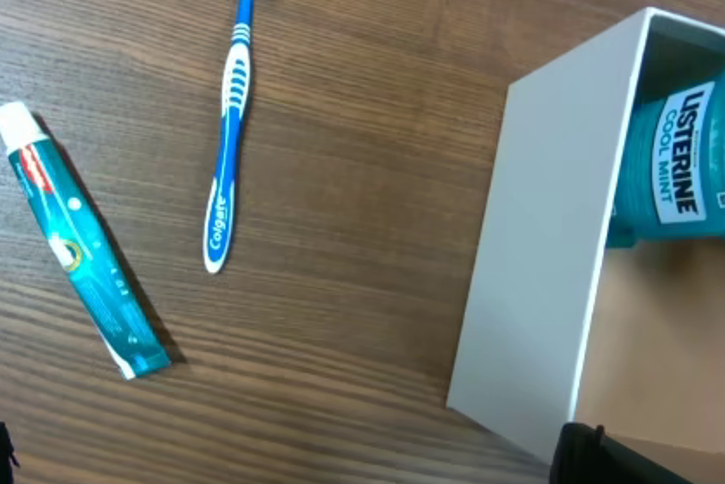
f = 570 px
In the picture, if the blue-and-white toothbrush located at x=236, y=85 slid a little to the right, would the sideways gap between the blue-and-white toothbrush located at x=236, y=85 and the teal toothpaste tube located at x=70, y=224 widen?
yes
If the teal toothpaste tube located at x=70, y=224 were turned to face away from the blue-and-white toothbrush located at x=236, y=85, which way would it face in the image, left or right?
left
